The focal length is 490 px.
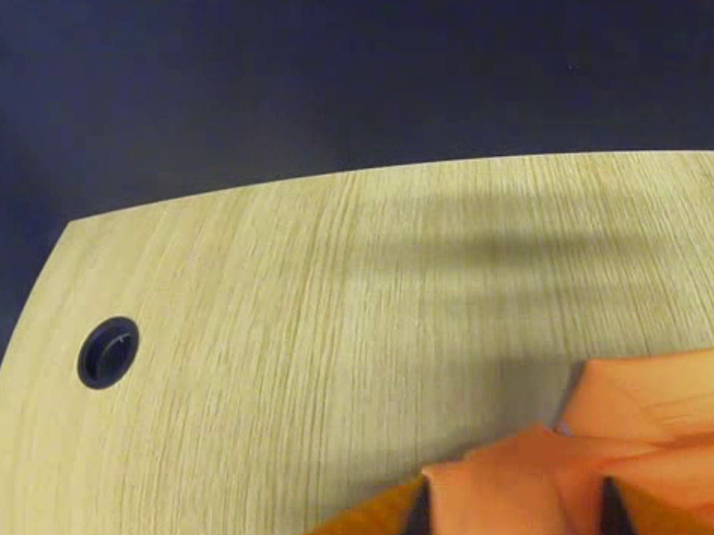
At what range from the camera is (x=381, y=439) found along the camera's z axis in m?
0.206

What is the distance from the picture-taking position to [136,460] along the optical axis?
249mm

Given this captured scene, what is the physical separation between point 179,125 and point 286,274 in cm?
13.5

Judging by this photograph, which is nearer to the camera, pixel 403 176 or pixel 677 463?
pixel 677 463

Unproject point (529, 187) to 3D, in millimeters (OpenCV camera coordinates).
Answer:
(102, -57, 272)

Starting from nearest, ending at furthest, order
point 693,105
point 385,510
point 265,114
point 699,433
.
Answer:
point 385,510 < point 699,433 < point 693,105 < point 265,114

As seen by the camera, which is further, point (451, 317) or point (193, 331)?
point (193, 331)

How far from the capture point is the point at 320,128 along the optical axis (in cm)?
29.1

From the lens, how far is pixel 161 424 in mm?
259

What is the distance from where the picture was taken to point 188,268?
1.099ft

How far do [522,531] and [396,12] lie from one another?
0.855ft

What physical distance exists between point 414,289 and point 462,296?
28 millimetres

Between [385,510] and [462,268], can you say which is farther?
[462,268]

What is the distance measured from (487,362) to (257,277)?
16.1 centimetres

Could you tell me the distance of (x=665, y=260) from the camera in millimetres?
207

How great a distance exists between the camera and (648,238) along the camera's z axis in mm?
219

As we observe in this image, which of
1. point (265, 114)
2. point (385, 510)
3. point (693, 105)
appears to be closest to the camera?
point (385, 510)

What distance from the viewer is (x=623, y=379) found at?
0.569 ft

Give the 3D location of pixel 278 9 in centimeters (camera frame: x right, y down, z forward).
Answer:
(-5.2, -14.5, 21.2)

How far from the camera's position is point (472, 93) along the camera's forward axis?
0.812 feet

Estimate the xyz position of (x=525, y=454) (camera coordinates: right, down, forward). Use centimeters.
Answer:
(6.0, 8.2, 16.2)

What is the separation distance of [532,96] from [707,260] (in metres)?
0.141

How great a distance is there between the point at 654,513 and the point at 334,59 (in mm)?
265
